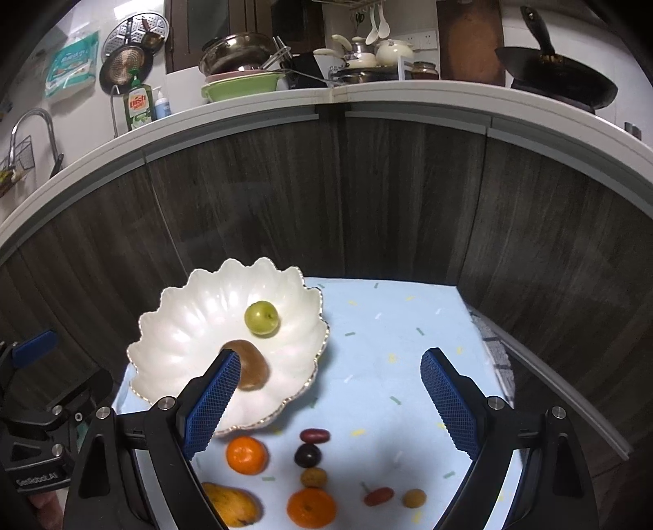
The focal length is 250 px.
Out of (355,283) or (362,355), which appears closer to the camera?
(362,355)

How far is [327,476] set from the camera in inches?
8.03

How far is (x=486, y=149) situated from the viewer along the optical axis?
27.6cm

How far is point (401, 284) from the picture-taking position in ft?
1.396

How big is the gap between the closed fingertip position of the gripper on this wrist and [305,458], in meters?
0.165

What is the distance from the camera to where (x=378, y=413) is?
0.847 feet

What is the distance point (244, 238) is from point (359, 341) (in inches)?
14.92

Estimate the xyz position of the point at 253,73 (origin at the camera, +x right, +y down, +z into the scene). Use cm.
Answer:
(-23.8, -64.5, 55.9)

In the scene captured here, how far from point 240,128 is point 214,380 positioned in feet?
1.673

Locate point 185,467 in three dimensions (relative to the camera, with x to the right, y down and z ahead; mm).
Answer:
(-38, 49, 44)

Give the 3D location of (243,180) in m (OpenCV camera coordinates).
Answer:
(-0.189, -0.218, 0.493)

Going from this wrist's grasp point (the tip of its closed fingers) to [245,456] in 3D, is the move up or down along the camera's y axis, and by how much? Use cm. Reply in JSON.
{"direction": "down", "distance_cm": 14.0}

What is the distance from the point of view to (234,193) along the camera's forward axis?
498 mm

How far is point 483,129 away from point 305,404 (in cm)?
44.2

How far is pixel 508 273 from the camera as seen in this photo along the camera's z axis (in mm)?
330

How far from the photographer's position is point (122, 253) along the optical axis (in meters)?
0.400

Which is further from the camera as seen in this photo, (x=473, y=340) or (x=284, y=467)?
(x=473, y=340)

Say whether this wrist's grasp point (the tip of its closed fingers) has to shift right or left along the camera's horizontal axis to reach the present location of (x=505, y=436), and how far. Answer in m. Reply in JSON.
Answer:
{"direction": "right", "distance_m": 0.051}

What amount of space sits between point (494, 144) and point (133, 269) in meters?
0.710

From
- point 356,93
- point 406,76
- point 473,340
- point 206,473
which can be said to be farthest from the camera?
point 406,76

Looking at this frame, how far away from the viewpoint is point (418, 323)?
1.169ft

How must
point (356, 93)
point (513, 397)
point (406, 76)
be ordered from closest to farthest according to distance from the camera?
point (513, 397) → point (356, 93) → point (406, 76)

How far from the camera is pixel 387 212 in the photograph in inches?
20.80

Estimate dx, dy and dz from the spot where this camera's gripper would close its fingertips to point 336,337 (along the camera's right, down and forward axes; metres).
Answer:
(0.008, 0.044, 0.221)

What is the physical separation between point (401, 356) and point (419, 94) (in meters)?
0.399

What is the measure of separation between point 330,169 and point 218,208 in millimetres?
292

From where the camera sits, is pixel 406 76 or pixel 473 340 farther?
pixel 406 76
